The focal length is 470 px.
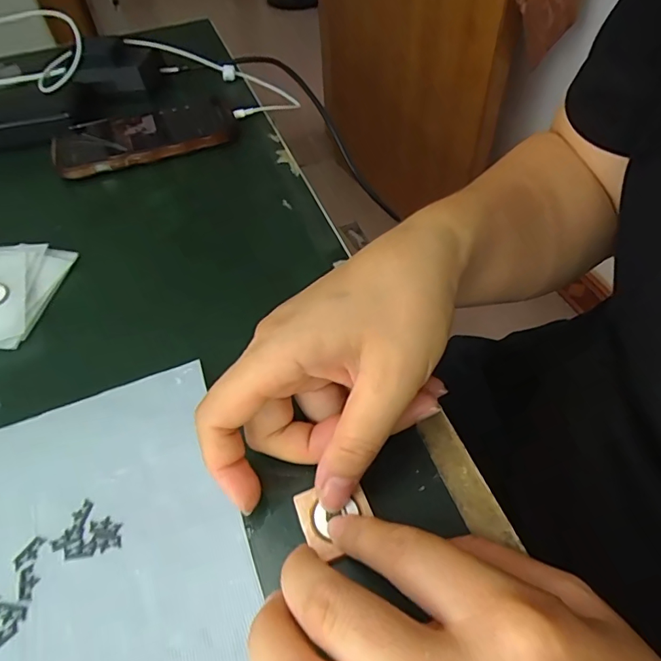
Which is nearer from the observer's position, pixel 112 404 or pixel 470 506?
pixel 470 506

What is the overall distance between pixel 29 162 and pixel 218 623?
16.64 inches

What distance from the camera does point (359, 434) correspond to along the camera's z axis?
183 millimetres

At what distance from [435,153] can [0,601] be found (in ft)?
3.922

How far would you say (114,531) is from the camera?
0.662 feet

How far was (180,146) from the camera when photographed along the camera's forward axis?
15.45 inches

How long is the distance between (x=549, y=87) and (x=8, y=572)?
118.3cm

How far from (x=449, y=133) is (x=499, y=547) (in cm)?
115.0

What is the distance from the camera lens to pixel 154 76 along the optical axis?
0.495 metres

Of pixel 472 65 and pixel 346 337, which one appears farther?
pixel 472 65

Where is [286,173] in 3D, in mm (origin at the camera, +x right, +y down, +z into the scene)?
(-35, -126, 378)

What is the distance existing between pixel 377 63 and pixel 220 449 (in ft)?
3.798

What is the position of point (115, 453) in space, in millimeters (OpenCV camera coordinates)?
(-102, 58, 223)

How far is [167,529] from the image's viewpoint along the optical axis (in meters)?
0.201

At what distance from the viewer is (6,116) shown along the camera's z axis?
0.414 metres

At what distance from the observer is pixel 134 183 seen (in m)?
0.379

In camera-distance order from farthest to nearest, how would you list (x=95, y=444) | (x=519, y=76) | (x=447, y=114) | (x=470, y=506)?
(x=447, y=114) → (x=519, y=76) → (x=95, y=444) → (x=470, y=506)

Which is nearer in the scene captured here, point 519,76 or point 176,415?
point 176,415

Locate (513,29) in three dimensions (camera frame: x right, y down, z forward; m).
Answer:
(0.346, -0.569, 0.891)

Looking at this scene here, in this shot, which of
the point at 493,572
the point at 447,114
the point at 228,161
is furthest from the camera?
the point at 447,114

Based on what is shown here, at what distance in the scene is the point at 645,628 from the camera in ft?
0.653

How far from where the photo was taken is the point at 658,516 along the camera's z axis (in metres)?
0.216

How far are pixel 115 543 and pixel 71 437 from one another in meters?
0.060
